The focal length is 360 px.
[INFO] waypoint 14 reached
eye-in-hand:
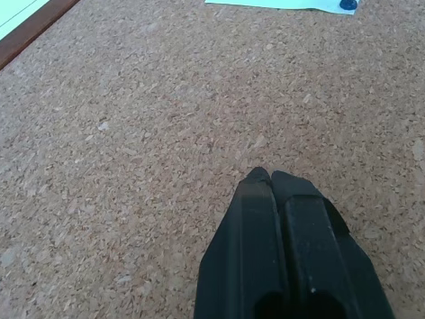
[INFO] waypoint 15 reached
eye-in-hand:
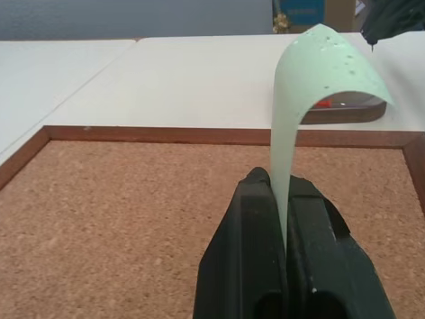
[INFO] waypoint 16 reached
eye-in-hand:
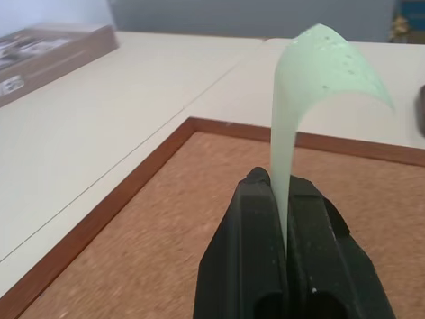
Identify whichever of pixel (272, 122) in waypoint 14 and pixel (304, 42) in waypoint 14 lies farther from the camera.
pixel (304, 42) in waypoint 14
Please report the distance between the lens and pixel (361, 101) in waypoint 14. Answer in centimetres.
12.0
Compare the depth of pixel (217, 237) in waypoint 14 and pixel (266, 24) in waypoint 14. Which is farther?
pixel (266, 24) in waypoint 14
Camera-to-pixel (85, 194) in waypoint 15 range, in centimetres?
22.7
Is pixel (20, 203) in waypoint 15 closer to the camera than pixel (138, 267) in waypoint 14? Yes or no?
no
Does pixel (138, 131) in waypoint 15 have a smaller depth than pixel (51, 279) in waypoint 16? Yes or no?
no
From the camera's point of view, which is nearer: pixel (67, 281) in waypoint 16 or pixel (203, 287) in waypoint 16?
pixel (203, 287) in waypoint 16
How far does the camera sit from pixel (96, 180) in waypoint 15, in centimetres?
23.7
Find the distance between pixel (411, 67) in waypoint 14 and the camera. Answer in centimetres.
12.5
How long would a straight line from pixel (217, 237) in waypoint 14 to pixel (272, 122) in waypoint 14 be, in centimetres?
5.8
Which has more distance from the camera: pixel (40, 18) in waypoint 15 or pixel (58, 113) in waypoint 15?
pixel (40, 18) in waypoint 15
